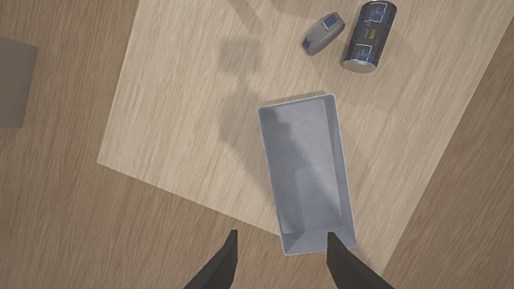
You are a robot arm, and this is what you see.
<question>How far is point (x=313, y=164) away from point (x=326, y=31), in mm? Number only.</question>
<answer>280</answer>
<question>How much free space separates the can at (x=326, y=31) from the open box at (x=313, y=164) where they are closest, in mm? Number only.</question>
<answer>89</answer>
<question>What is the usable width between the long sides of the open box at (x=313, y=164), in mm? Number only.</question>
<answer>148</answer>
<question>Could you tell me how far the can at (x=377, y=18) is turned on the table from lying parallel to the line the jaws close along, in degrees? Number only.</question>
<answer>74</answer>
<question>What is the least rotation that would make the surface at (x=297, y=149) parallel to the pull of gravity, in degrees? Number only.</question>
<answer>90</answer>
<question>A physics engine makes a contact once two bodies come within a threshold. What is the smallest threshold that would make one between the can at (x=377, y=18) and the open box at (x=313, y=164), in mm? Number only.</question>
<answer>75</answer>
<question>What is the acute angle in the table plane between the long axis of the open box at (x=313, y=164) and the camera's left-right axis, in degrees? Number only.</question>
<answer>79</answer>
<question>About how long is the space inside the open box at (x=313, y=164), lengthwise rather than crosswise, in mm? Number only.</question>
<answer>313</answer>
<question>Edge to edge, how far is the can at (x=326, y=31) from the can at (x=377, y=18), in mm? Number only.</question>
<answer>23</answer>
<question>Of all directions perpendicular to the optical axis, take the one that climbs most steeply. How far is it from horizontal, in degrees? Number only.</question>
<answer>8</answer>
